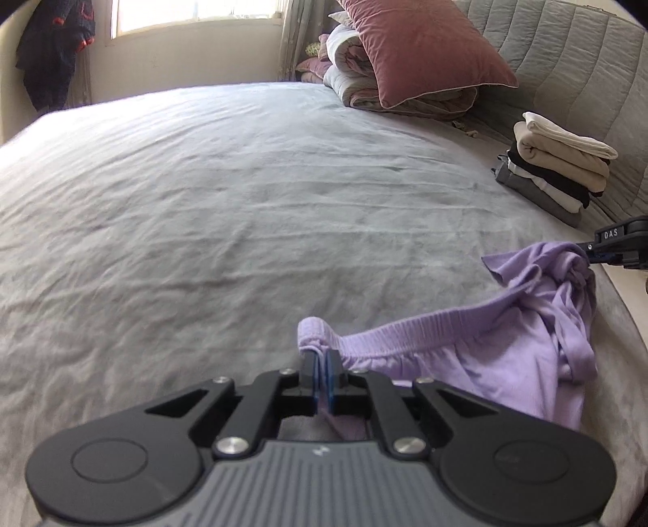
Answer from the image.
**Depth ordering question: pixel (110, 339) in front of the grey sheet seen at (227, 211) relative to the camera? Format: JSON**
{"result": true}

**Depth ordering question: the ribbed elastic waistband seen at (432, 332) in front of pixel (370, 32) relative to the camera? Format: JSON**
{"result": true}

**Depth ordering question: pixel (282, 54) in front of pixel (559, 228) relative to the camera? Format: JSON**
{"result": false}

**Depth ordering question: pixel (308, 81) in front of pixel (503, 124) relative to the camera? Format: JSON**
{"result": false}

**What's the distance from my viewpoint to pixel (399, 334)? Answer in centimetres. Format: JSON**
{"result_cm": 18.3}

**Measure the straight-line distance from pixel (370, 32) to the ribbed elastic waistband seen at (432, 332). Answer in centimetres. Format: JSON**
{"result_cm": 91.1}

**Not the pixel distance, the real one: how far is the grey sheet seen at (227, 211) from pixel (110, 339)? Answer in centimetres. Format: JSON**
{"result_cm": 18.5}

